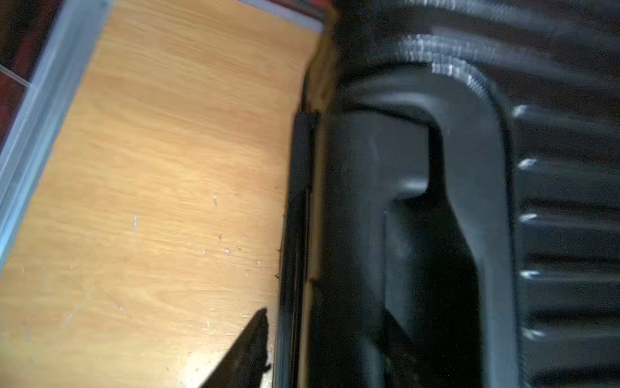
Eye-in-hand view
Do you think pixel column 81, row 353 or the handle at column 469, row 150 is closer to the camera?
handle at column 469, row 150
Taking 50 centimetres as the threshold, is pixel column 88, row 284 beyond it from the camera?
no
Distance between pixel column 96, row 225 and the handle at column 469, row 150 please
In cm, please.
33.4
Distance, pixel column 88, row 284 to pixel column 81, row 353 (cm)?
6.1
